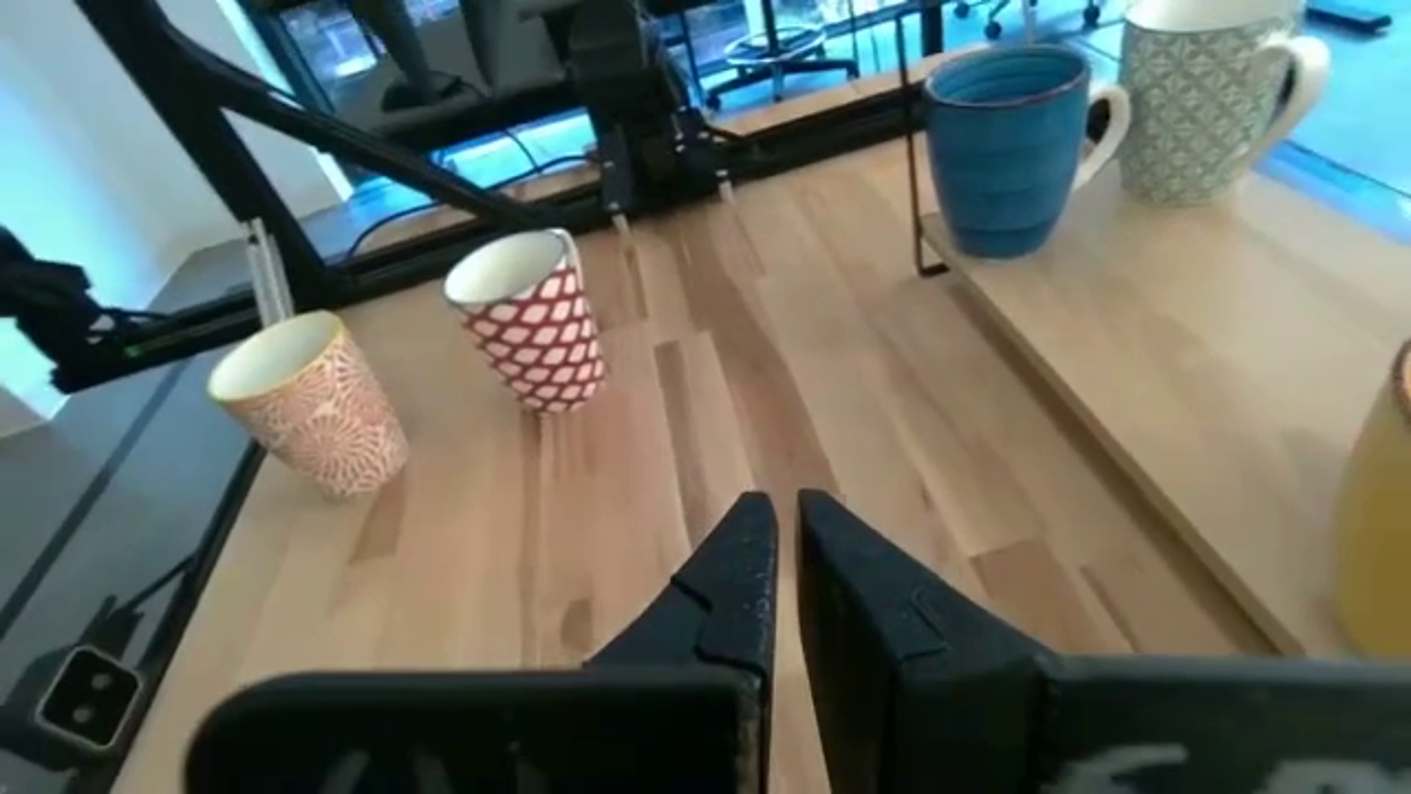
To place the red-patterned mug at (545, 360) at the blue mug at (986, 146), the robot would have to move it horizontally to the right in the image.
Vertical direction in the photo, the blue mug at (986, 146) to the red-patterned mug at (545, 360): down.
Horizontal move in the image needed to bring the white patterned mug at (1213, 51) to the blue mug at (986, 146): left.
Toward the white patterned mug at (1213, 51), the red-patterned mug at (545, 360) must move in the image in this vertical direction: up.
